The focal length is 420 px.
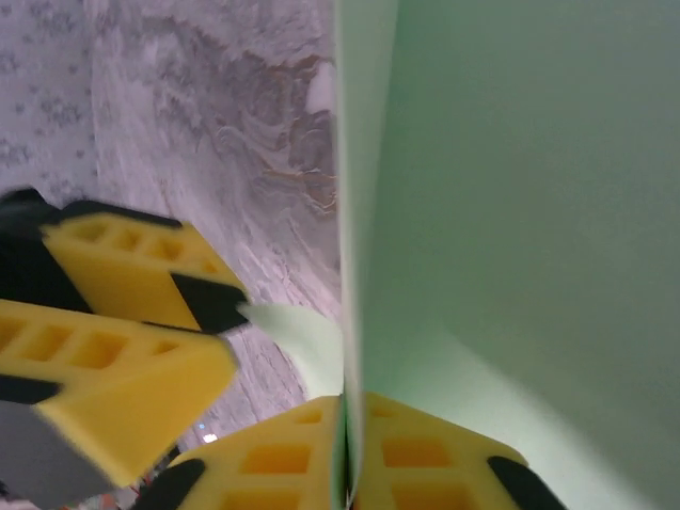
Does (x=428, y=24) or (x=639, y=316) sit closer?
(x=639, y=316)

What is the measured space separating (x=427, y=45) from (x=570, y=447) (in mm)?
102

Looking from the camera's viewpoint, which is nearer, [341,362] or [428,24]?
[428,24]

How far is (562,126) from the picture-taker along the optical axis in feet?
0.273

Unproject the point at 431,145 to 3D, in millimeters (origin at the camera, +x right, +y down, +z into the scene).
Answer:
(24, -29, 110)

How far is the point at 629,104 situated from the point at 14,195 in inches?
7.35

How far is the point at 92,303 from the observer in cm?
13.2

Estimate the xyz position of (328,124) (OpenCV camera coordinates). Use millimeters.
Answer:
(-4, -45, 145)

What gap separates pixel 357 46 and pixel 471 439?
0.375 feet

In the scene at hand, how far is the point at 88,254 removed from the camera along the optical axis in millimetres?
120

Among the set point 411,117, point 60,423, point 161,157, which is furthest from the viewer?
point 161,157

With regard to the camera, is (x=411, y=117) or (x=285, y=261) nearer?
(x=411, y=117)

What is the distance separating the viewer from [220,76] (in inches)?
8.33

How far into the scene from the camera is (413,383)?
12.6cm

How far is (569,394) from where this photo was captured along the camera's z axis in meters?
0.088

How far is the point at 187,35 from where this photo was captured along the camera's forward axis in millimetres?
243

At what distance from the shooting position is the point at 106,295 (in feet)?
0.423

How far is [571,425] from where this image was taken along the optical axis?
8.9 cm

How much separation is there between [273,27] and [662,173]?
14.7 cm

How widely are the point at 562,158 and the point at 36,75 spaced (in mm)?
680

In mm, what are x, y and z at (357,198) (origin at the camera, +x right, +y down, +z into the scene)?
(6, -18, 136)

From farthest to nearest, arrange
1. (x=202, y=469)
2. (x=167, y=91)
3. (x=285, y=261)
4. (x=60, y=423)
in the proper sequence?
(x=167, y=91)
(x=285, y=261)
(x=60, y=423)
(x=202, y=469)
